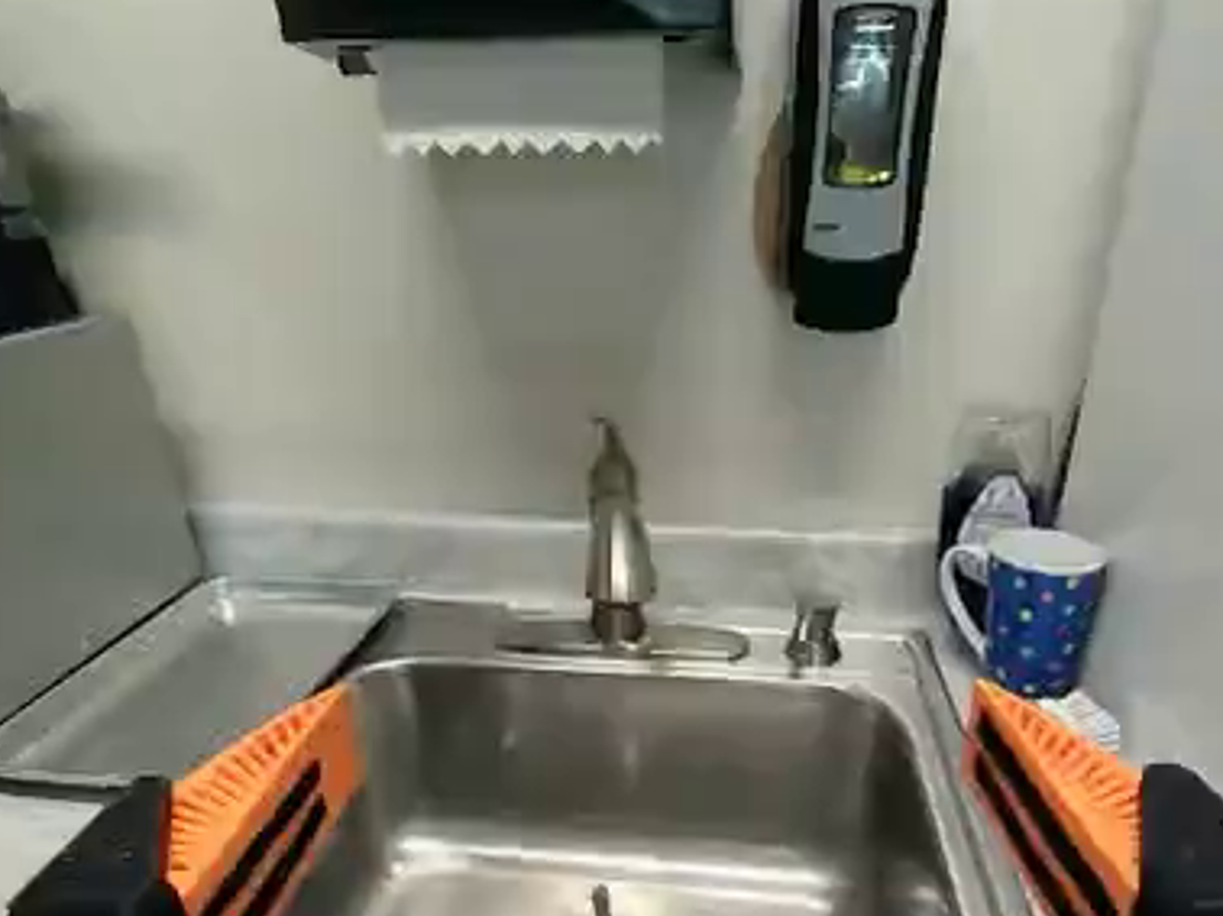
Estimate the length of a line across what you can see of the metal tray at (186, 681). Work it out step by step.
Physical size ≈ 32.4 cm
Edge pixels: (18, 786), (329, 593)
Apparent size = √((329 − 18)² + (786 − 593)²) = 366 px
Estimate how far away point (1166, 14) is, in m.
0.574
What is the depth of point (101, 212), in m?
0.780
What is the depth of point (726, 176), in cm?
70.7
